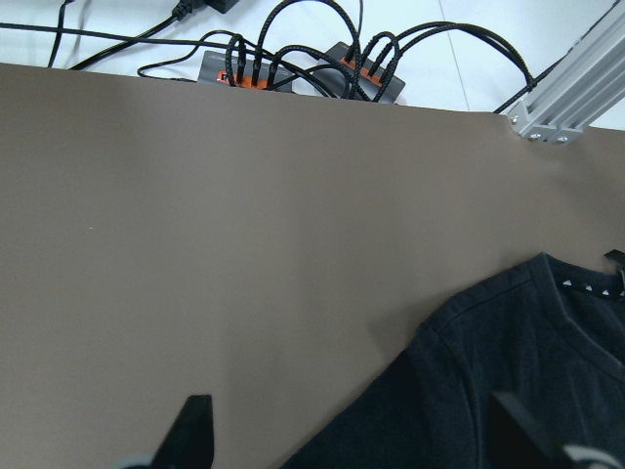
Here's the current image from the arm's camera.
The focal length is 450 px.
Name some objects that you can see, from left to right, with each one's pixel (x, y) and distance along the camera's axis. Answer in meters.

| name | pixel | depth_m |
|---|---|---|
| gray cable connector box | [212, 68] | 0.439 |
| gray cable connector box | [334, 79] | 0.468 |
| black shirt | [548, 331] | 0.357 |

